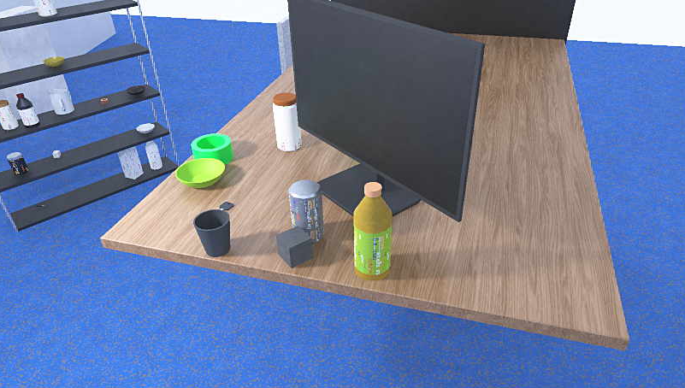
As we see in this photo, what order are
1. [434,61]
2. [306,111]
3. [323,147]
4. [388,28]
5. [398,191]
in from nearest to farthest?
[434,61]
[388,28]
[398,191]
[306,111]
[323,147]

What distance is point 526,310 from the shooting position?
86.7cm

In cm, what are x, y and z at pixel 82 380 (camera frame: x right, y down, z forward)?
(-94.1, 67.6, 179.1)

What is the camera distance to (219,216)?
40.16 inches

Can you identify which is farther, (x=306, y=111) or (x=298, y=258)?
(x=306, y=111)

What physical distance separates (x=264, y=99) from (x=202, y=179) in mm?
521

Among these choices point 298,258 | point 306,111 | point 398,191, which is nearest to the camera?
point 298,258

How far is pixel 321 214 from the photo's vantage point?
1012 millimetres

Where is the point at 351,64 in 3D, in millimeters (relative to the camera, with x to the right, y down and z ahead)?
(18, -273, 1045)

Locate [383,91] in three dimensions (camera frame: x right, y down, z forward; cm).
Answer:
(8.2, -20.5, 99.3)

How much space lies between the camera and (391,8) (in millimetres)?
2277

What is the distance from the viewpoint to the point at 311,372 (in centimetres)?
179.3

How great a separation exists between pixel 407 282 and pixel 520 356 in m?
1.125

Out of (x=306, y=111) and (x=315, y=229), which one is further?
(x=306, y=111)

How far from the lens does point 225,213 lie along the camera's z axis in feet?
3.304

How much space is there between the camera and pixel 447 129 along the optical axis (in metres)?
0.889

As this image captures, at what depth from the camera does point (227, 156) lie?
1318mm

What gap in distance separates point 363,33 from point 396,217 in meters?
0.397

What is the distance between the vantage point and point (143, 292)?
215.5cm

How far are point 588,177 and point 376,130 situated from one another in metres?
0.567

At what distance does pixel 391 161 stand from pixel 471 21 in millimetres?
1423

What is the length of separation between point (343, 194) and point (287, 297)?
3.481ft
